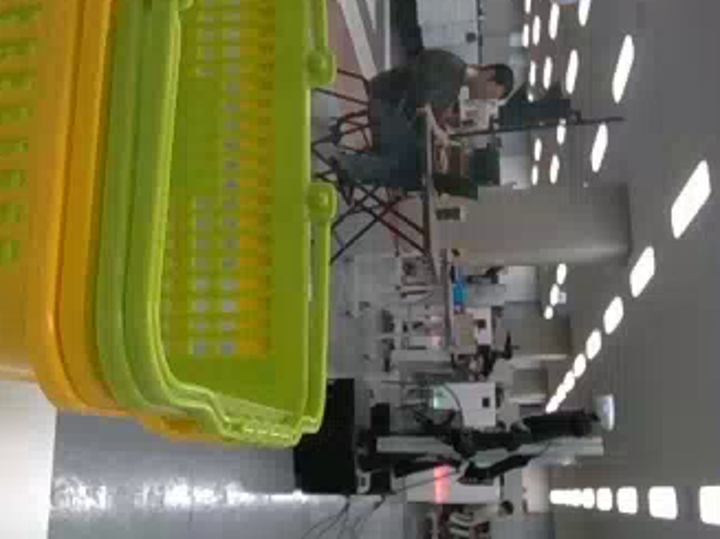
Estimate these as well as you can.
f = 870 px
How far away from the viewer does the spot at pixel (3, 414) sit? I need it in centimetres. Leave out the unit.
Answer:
51.9
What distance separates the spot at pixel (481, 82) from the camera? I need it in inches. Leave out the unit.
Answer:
195.7
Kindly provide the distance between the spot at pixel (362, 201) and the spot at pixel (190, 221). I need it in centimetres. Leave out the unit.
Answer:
486.2
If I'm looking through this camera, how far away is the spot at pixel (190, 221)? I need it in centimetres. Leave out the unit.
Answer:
50.6
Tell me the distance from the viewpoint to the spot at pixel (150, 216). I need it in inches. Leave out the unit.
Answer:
9.8
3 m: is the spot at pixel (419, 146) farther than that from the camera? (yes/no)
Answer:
yes
